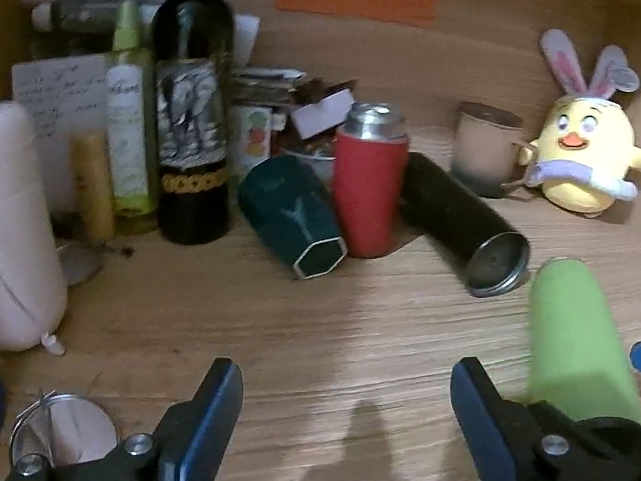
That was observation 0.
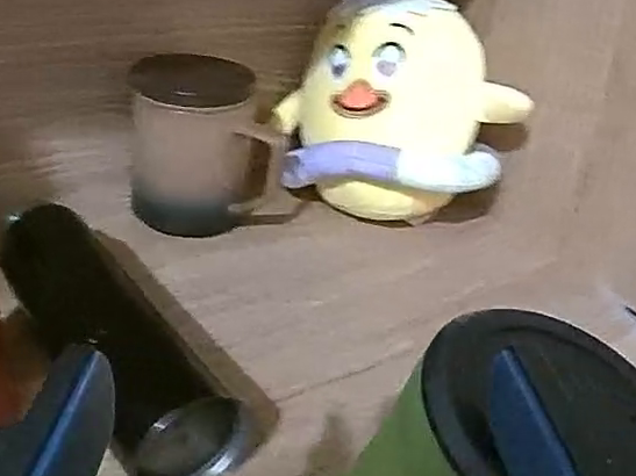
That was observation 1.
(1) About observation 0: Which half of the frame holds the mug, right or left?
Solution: right
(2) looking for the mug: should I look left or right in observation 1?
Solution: left
